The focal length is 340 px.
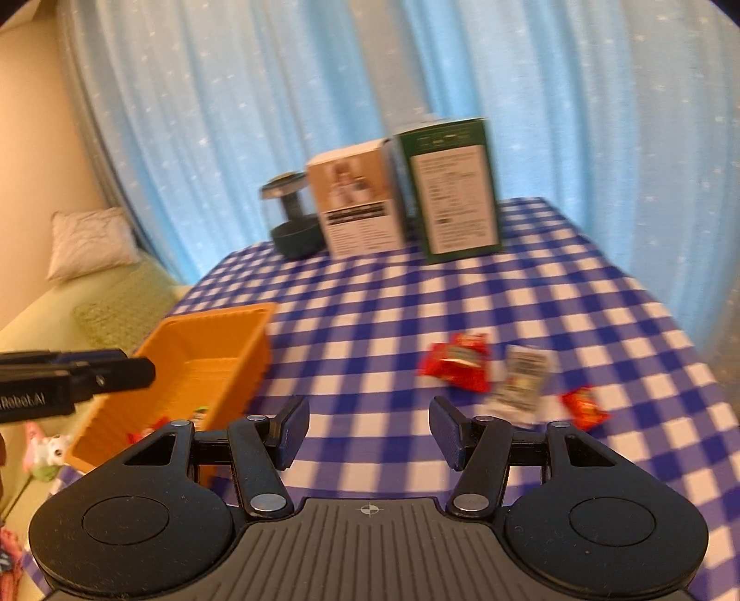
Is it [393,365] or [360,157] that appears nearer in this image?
[393,365]

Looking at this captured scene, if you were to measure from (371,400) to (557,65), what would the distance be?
2.518ft

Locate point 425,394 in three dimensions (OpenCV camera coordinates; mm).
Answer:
(53, 71, 321)

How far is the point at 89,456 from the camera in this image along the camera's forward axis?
0.288 m

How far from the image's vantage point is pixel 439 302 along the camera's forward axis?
0.432 m

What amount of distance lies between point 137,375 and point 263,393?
23.1cm

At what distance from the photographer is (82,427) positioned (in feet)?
0.970

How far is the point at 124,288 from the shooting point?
111.0 cm

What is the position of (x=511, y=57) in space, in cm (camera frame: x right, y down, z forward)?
(28.4, -52.4, 49.8)

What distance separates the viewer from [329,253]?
669 mm

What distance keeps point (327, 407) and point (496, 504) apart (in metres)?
0.296

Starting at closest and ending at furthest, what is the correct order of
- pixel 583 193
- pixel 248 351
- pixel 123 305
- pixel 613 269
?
pixel 248 351 → pixel 613 269 → pixel 583 193 → pixel 123 305

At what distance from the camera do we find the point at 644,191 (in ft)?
1.827

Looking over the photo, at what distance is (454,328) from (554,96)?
0.587 m

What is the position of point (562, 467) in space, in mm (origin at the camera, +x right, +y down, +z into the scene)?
(42, 32, 63)

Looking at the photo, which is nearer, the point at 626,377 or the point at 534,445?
the point at 534,445

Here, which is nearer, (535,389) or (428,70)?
(535,389)

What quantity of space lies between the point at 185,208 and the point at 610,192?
4.601ft

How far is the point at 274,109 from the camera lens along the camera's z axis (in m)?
0.787

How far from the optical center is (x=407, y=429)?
0.962ft

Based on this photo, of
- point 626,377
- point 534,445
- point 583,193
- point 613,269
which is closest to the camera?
point 534,445

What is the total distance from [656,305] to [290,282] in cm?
57.0

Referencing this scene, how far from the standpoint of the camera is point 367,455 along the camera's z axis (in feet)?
0.924
